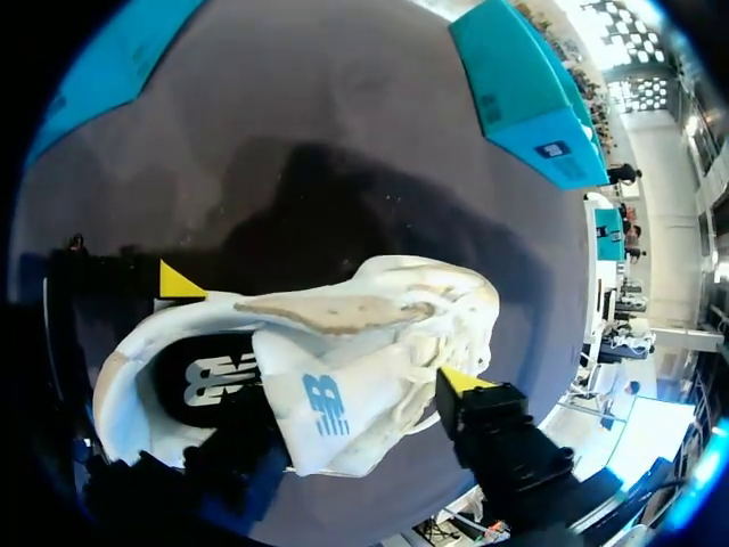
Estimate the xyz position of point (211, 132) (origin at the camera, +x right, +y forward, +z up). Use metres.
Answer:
(-0.130, 0.123, 0.113)

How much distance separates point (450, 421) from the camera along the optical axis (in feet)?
0.262

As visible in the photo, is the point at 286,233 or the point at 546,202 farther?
the point at 546,202

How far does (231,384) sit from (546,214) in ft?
1.721

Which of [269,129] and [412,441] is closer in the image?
[269,129]

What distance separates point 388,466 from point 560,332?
50.1cm

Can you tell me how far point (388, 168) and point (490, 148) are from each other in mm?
188

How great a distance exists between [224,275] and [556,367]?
27.32 inches

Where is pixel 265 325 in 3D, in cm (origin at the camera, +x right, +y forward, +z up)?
(-4.1, 7.8, -1.6)

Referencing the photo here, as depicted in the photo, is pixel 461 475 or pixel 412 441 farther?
pixel 461 475

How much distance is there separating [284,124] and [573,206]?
722 millimetres

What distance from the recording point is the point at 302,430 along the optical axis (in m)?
0.065

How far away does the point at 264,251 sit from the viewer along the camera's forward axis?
6.13 inches

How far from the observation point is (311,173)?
0.168 m

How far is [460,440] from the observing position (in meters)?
0.069

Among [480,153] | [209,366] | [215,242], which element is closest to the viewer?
[209,366]

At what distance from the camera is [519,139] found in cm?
26.0

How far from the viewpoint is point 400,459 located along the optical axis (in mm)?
228

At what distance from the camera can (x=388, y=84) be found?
19.5 centimetres

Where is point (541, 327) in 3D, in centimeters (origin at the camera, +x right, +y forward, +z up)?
(31.1, 38.1, -9.2)

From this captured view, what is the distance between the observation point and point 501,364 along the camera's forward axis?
31.0 cm

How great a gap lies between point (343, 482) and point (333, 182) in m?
0.301

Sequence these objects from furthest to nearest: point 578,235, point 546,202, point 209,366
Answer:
point 578,235 > point 546,202 > point 209,366
